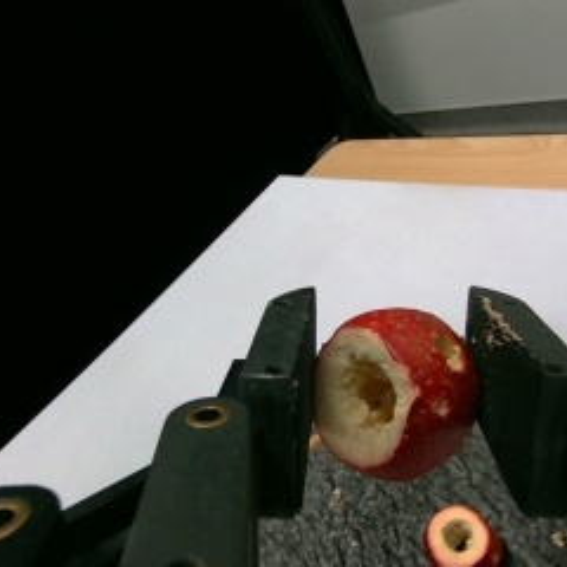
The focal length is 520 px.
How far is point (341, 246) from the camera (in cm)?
44.2
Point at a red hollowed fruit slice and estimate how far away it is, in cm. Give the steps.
Location: (461, 544)
Endpoints: (426, 536), (494, 536)
Apparent span = 494 - 426 = 68 px
True span ≈ 2.8 cm
Depth = focal length × true span / apparent span = 520 × 2.8 / 68 = 21.4 cm
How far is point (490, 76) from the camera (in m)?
1.544
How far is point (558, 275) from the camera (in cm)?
30.9
